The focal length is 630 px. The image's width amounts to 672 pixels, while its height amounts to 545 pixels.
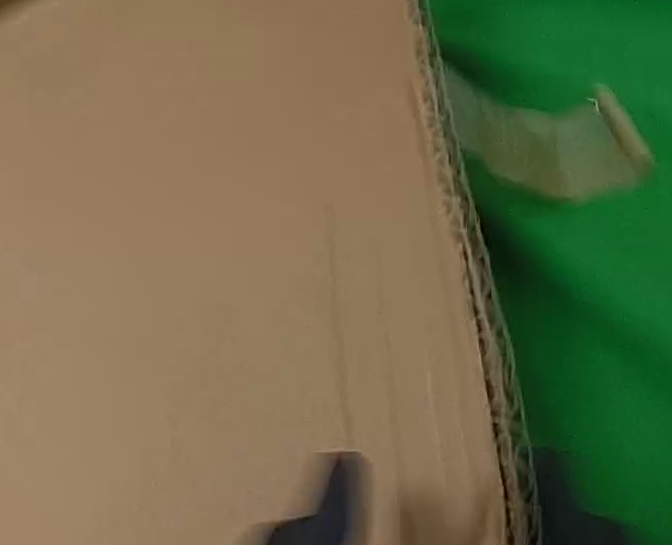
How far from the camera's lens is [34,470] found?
15.2 centimetres

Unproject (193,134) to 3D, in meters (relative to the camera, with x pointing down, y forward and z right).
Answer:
(-0.043, 0.191, -0.046)

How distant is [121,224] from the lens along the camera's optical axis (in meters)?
0.184

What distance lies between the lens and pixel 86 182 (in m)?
0.198

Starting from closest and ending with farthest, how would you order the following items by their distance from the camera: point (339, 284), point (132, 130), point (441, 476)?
point (441, 476) < point (339, 284) < point (132, 130)

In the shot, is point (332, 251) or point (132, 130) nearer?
point (332, 251)

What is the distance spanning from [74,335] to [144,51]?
112mm

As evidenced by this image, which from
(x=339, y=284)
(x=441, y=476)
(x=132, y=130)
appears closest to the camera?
(x=441, y=476)

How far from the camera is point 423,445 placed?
12.5 centimetres

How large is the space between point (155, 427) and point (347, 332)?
0.177 feet

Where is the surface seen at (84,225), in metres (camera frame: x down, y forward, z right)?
(-0.015, 0.189, -0.081)

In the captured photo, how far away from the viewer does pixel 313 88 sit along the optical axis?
0.603 feet

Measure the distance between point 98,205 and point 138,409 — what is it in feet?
0.240

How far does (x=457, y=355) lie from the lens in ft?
0.436

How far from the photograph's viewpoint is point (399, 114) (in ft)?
0.561

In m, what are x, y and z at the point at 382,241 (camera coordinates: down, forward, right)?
(-0.008, 0.153, 0.011)

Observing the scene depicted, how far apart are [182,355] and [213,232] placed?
0.117ft

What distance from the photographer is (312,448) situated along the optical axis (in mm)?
132

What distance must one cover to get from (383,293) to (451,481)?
1.86 inches

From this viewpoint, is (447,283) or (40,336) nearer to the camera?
(447,283)

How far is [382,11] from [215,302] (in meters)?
0.110

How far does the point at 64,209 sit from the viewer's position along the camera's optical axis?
0.642 ft

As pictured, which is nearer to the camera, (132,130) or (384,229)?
(384,229)
